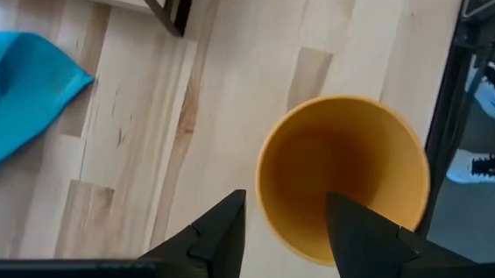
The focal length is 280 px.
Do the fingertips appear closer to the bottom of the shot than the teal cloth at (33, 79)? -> yes
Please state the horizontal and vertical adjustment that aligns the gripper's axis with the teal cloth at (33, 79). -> left 217mm and up 33mm
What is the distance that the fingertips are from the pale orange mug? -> 150mm
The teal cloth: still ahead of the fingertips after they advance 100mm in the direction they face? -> yes
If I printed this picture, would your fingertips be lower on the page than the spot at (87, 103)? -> yes
